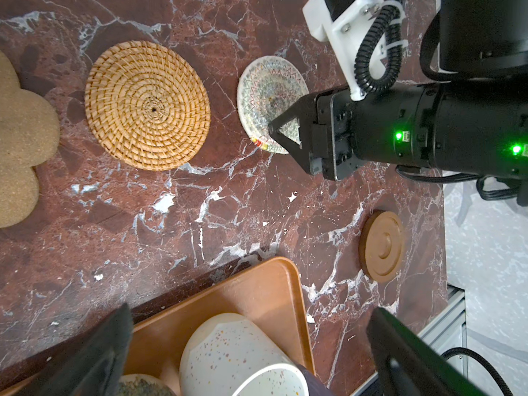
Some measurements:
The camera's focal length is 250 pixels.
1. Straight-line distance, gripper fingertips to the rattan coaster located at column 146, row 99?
around 7.7 inches
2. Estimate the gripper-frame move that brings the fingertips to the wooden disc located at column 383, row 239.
8.8 inches to the right, 6.8 inches down and 10.2 inches forward
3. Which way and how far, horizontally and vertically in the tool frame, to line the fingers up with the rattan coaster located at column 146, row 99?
3.5 inches to the left and 2.0 inches up
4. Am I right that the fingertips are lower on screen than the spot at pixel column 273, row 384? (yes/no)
no
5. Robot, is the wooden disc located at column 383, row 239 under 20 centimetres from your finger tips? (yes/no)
no
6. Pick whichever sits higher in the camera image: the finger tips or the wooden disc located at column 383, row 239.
the wooden disc located at column 383, row 239
